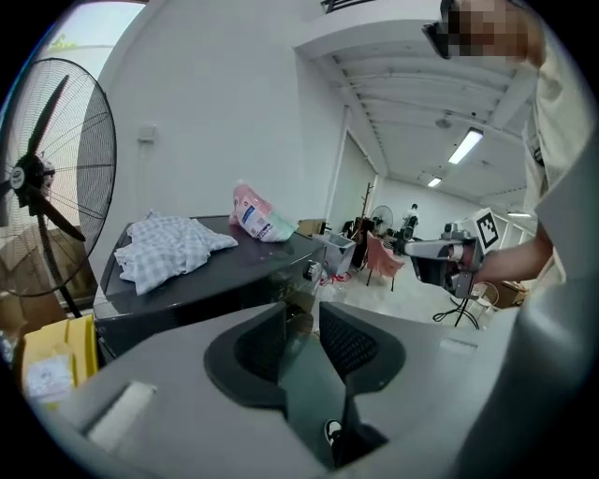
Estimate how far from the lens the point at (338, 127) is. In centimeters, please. Approximately 155.0 cm
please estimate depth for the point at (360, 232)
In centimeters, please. Approximately 251.5 cm
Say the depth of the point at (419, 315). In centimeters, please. Approximately 161.0 cm
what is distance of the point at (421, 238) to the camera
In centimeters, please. Approximately 404.4 cm
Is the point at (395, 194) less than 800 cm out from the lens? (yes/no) Yes
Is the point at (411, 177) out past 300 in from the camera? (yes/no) No
